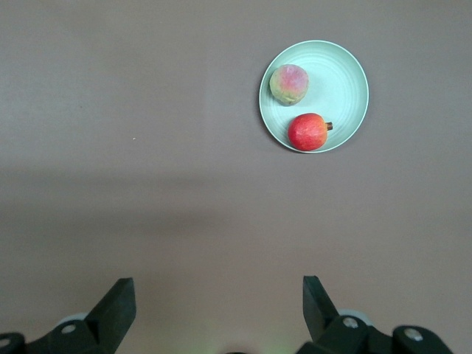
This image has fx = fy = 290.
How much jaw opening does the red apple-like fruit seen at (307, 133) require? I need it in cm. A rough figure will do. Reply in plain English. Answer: Maybe 8 cm.
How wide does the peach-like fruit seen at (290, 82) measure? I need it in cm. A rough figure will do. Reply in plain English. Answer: roughly 7 cm
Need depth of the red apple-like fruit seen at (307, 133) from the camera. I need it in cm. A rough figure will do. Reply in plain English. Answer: Roughly 55 cm.
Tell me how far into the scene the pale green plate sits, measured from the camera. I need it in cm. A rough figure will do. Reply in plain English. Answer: 58 cm.
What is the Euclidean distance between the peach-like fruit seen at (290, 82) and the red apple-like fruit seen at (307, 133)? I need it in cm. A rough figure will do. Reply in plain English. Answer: Around 10 cm.
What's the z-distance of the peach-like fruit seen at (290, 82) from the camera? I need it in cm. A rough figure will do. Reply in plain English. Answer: Approximately 53 cm.
